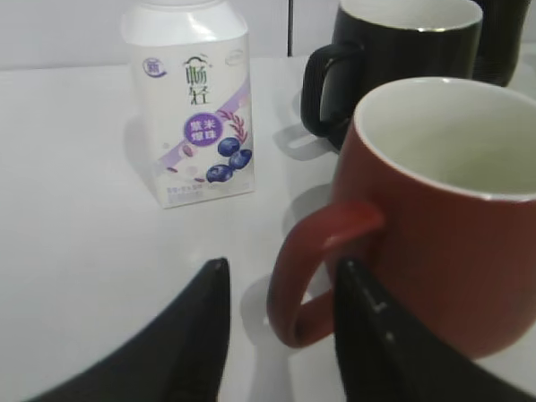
Which direction should the handle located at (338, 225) be pushed, away from the camera or toward the camera, so it ends up the same distance from the lens as the black mug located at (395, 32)?
A) toward the camera
B) away from the camera
=> B
Pushed sideways the short way to the frame's border, which border does the black mug hit, right or left?
A) right
B) left
=> A
The black mug sits toward which compass direction, east or west, if this photo was taken with the camera level and looking north?
A) east
B) west
=> A
Scanning the gripper left-to-right across the camera view, does it line up with the bottle located at (185, 35) before or after crossing where it is now?
A) after
B) before
=> B
In the camera's view, which way would the bottle located at (185, 35) need to slide to line up with the handle: right or left?
A) left
B) right
=> B
